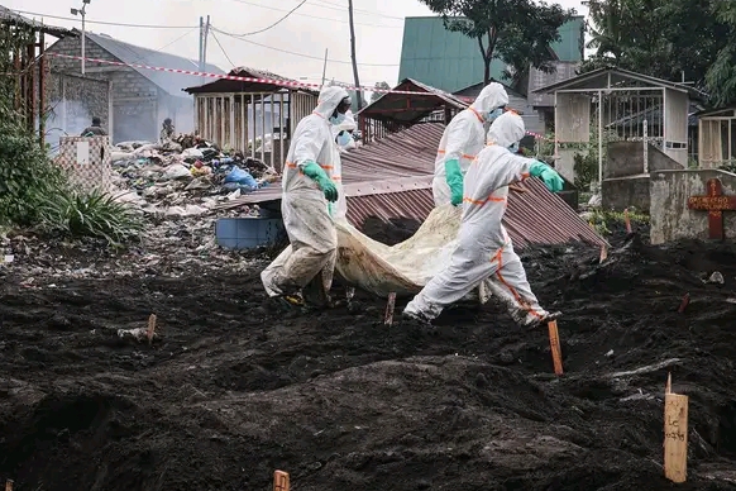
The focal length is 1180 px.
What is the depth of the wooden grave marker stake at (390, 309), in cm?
840.6
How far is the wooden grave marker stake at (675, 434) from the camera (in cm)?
375.4
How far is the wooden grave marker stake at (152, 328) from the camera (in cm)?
823.4
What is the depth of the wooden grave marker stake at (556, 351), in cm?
712.5
